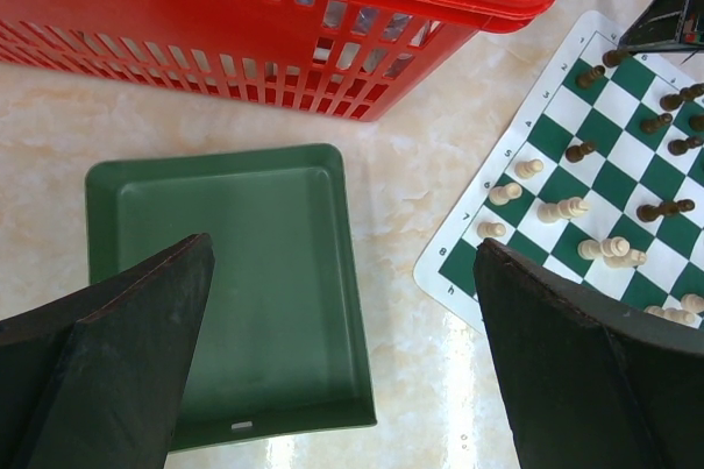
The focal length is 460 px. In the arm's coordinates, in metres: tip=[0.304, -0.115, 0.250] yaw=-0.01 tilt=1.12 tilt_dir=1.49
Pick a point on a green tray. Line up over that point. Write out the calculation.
Green tray: pixel (281, 354)
Spot straight below the gripper: (304, 283)
Offset right in the picture: about -0.017 m
Offset up in the picture: about -0.055 m
Picture right, in the arm's axes = (cos(yaw), sin(yaw)) = (cos(-0.01), sin(-0.01)) = (1.000, -0.010)
Picture up, in the arm's axes = (-sin(yaw), cos(yaw)) = (0.010, 1.000)
Move = offset right * picture right + offset up * picture up = -0.017 * (1.000, -0.010) + (-0.055) * (0.010, 1.000) = (-0.018, -0.055) m
Goal = tip + move = (0.304, -0.115) + (-0.018, -0.055) = (0.286, -0.170) m
Distance to move = sqrt((-0.018)^2 + (-0.055)^2) = 0.058 m
Lined up to begin with (within 0.02 m)? 0.058 >= 0.02, so no
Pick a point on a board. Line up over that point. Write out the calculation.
Board: pixel (632, 172)
Spot straight below the gripper: (304, 283)
Offset right in the picture: about 0.307 m
Offset up in the picture: about 0.102 m
Picture right, in the arm's axes = (cos(yaw), sin(yaw)) = (cos(-0.01), sin(-0.01)) = (1.000, -0.010)
Picture up, in the arm's axes = (-sin(yaw), cos(yaw)) = (0.010, 1.000)
Move = offset right * picture right + offset up * picture up = 0.307 * (1.000, -0.010) + 0.102 * (0.010, 1.000) = (0.308, 0.099) m
Goal = tip + move = (0.304, -0.115) + (0.308, 0.099) = (0.612, -0.016) m
Distance to move = sqrt(0.308^2 + 0.099^2) = 0.324 m
Lined up to begin with (within 0.02 m)? 0.324 >= 0.02, so no
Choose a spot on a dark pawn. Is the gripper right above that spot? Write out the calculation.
Dark pawn: pixel (583, 80)
Spot straight below the gripper: (304, 283)
Offset right in the picture: about 0.262 m
Offset up in the picture: about 0.190 m
Picture right, in the arm's axes = (cos(yaw), sin(yaw)) = (cos(-0.01), sin(-0.01)) = (1.000, -0.010)
Picture up, in the arm's axes = (-sin(yaw), cos(yaw)) = (0.010, 1.000)
Move = offset right * picture right + offset up * picture up = 0.262 * (1.000, -0.010) + 0.190 * (0.010, 1.000) = (0.264, 0.187) m
Goal = tip + move = (0.304, -0.115) + (0.264, 0.187) = (0.568, 0.072) m
Distance to move = sqrt(0.264^2 + 0.187^2) = 0.324 m
Lined up (within 0.02 m)? 0.324 >= 0.02, so no
